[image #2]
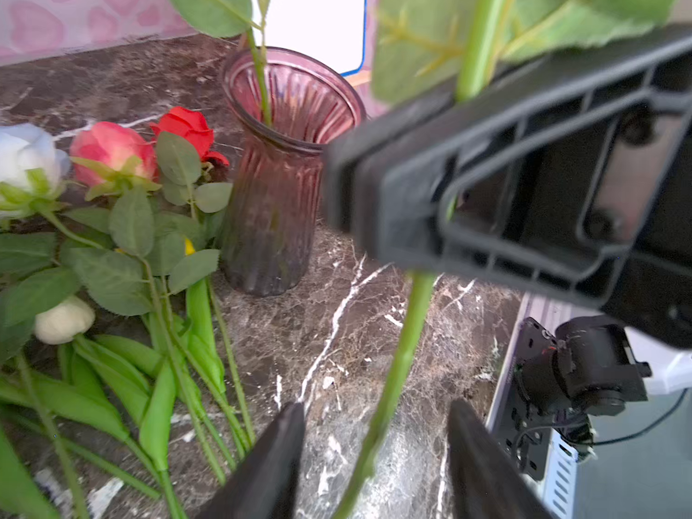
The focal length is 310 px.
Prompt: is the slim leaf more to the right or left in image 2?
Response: left

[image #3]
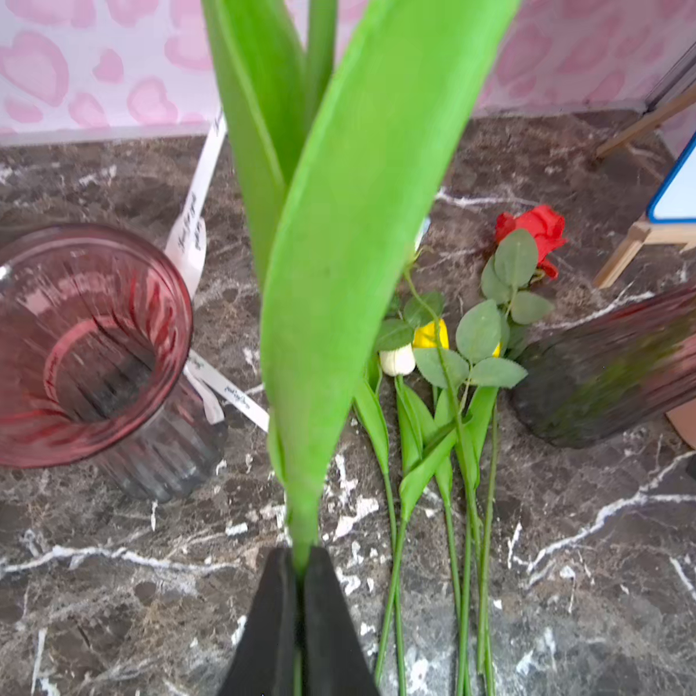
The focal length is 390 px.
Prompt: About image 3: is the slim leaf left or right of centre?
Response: right

